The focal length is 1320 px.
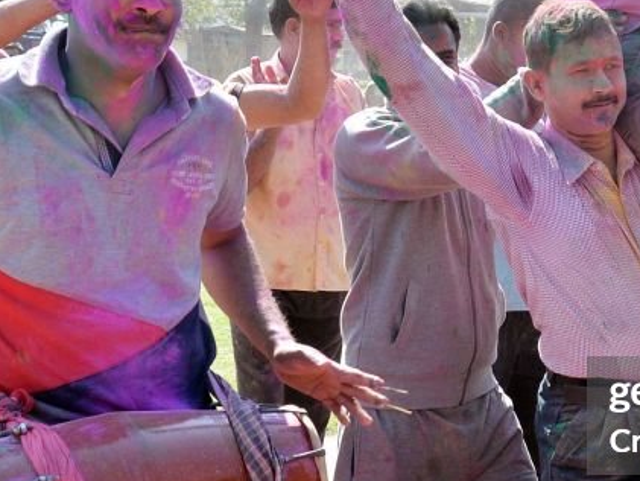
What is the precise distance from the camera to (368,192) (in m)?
3.65

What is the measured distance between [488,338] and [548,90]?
2.82 feet

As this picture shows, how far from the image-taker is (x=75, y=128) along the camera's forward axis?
9.09 ft

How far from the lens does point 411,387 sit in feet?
11.7

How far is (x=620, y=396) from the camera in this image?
3.05m

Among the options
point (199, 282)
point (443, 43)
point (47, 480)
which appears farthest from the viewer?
point (443, 43)

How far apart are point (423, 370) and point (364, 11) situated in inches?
41.2

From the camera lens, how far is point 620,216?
310 cm

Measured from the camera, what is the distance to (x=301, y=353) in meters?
2.92

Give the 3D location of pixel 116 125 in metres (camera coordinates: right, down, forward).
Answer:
(-0.43, -0.24, 2.84)

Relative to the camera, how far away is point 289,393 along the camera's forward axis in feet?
19.7

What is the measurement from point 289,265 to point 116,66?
2801 mm

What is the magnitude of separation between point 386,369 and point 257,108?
1018 mm

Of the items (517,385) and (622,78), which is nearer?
(622,78)

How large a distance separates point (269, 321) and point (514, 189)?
654 mm

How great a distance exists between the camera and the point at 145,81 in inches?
115

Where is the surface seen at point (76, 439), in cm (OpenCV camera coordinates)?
(-46, 38, 258)

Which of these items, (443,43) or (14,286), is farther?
(443,43)

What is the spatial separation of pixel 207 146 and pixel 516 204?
0.73 m

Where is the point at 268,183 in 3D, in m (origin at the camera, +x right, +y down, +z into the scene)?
(-0.22, -0.24, 5.67)

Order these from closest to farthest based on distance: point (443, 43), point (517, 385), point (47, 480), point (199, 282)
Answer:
point (47, 480)
point (199, 282)
point (443, 43)
point (517, 385)

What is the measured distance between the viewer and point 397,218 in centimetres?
365

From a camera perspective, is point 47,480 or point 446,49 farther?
point 446,49
